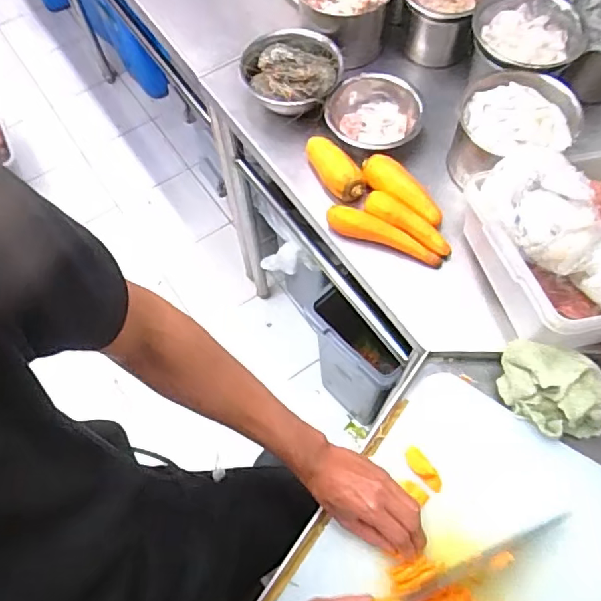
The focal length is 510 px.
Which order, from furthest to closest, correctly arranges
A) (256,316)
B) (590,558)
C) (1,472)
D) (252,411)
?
(256,316) > (590,558) > (252,411) > (1,472)

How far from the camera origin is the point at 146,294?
435 millimetres

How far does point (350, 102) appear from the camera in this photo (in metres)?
0.90

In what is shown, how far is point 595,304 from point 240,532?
0.54 metres

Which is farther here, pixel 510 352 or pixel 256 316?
pixel 256 316

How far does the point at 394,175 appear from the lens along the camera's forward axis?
2.650 ft

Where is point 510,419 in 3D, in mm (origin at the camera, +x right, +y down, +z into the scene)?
(271, 154, 658)

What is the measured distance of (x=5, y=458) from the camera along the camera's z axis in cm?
28.4

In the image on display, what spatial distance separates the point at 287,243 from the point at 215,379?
805mm

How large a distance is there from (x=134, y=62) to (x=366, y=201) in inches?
71.09

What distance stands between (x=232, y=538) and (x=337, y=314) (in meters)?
0.97

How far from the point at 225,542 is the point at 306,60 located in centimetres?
78.0

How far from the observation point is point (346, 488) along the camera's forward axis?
555mm

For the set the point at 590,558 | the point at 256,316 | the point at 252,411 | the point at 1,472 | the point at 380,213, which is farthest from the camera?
the point at 256,316

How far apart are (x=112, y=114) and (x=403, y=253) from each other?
1.93m

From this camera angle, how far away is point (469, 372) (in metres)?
0.72

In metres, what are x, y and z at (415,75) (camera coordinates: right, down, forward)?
(0.215, -0.417, 0.975)

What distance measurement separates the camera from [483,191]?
2.368 ft

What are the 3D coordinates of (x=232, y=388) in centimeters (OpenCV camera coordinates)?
(-6.4, 8.4, 48.4)

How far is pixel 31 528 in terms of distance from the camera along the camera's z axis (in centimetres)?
29.8

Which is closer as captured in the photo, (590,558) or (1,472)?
(1,472)

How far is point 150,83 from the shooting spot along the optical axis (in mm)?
2216

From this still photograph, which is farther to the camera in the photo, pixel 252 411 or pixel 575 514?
pixel 575 514
